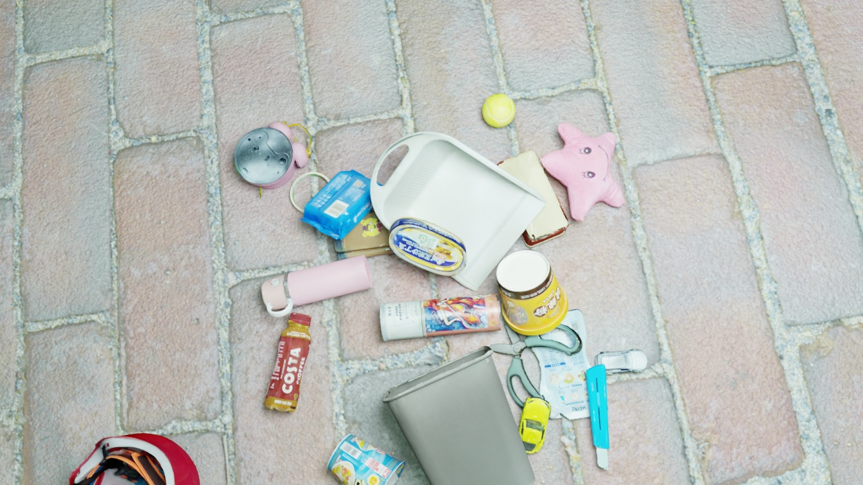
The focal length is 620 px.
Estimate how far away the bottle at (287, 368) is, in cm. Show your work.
Endpoints: (302, 313), (279, 410)
Real span ≈ 18.2 cm
Span in pixels = √((302 - 279)² + (410 - 313)²) = 100 px
Depth = focal length × real span / span in pixels = 620 × 18.2 / 100 = 112.8 cm
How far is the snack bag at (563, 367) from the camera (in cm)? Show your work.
Endpoints: (567, 311), (581, 418)
Real span ≈ 19.5 cm
Span in pixels = √((581 - 567)² + (418 - 311)²) = 108 px
Depth = focal length × real span / span in pixels = 620 × 19.5 / 108 = 111.9 cm
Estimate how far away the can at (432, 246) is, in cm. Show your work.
Endpoints: (390, 228), (465, 264)
Real span ≈ 15.0 cm
Span in pixels = √((465 - 390)² + (264 - 228)²) = 83 px
Depth = focal length × real span / span in pixels = 620 × 15.0 / 83 = 112.0 cm
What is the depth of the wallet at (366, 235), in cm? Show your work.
Endpoints: (334, 243), (388, 233)
Real span ≈ 10.7 cm
Span in pixels = √((388 - 334)² + (243 - 233)²) = 55 px
Depth = focal length × real span / span in pixels = 620 × 10.7 / 55 = 120.6 cm
